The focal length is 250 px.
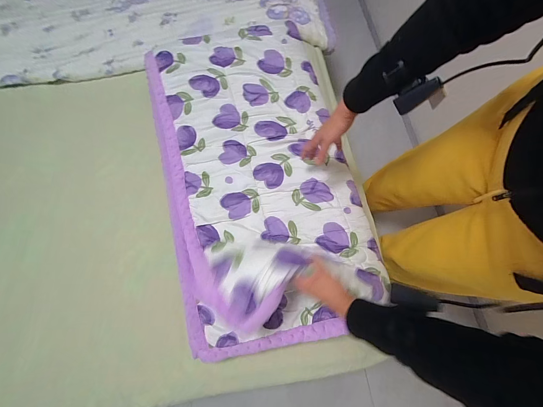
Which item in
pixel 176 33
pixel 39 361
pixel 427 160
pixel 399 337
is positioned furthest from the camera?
pixel 176 33

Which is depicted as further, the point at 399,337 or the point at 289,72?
the point at 289,72

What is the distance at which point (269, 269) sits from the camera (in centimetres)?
47.0

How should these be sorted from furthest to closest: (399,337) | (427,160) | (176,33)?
(176,33)
(427,160)
(399,337)

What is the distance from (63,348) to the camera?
0.687 metres

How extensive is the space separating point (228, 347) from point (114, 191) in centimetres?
62.0

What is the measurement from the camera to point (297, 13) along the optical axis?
3.102ft

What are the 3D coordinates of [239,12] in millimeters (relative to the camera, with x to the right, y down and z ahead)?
(-122, -724, 957)

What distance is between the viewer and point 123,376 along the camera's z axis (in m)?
0.690

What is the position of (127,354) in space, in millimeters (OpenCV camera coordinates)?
(-402, 419, 704)

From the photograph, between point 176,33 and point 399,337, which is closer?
point 399,337

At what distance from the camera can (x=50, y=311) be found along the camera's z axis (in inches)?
27.36

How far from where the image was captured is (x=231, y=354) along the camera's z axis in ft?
2.082

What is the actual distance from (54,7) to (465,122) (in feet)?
4.969

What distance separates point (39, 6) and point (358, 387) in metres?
2.198

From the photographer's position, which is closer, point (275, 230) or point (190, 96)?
point (275, 230)

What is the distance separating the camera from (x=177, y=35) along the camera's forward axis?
3.125 feet

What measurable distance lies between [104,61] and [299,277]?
1045 mm

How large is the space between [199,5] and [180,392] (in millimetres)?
1320

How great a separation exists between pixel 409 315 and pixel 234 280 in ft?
1.002

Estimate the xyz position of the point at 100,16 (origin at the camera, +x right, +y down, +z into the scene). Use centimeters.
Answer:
(-67.5, -74.0, 100.0)

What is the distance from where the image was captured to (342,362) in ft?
2.255

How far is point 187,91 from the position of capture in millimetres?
750
